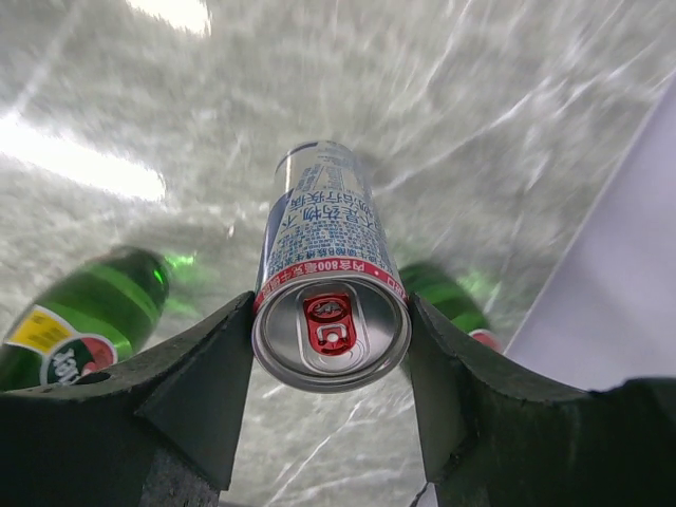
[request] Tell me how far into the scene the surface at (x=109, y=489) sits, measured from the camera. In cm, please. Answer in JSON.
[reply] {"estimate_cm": 6.2}
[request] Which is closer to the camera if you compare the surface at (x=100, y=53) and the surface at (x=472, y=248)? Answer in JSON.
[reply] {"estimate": "surface at (x=100, y=53)"}
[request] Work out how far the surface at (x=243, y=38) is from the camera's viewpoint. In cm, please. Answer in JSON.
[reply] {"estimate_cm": 26.5}
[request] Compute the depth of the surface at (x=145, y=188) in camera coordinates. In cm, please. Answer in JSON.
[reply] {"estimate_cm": 29.4}
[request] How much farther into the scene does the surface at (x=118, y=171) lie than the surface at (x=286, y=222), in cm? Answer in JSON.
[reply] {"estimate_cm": 13.4}
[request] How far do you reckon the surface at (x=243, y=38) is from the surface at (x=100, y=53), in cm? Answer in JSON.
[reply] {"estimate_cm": 9.0}
